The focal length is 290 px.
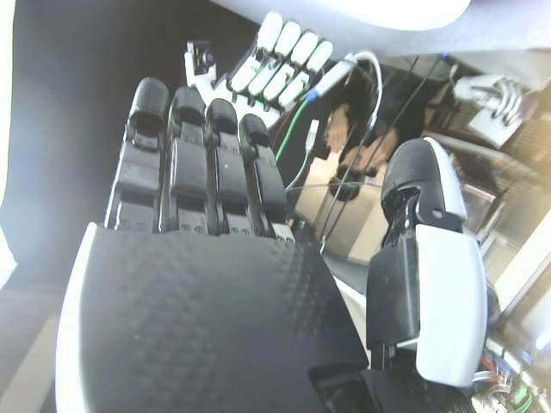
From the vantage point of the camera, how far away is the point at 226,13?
801 mm

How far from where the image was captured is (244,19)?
2.688ft

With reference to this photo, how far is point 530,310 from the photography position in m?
0.451

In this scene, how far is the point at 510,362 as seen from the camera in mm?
353
